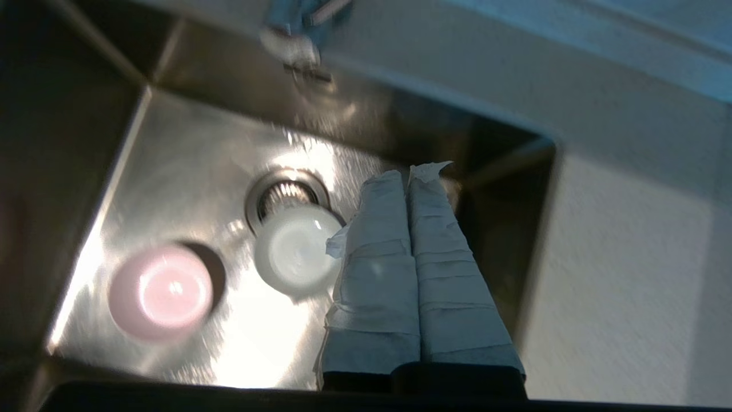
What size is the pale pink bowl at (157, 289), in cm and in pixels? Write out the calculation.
Actual size ≈ 12.5 cm
Opposite edges: (139, 252), (181, 336)
Size in pixels = sqrt((181 - 139)^2 + (336 - 252)^2) = 94 px
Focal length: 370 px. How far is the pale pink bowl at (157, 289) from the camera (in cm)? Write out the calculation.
Distance from the camera = focal length * actual size / size in pixels = 370 * 12.5 / 94 = 49.2 cm
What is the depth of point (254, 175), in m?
0.52
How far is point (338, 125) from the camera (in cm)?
46.2
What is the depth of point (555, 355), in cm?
32.0
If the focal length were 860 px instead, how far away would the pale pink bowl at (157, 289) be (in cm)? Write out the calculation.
Distance from the camera = focal length * actual size / size in pixels = 860 * 12.5 / 94 = 114.4 cm
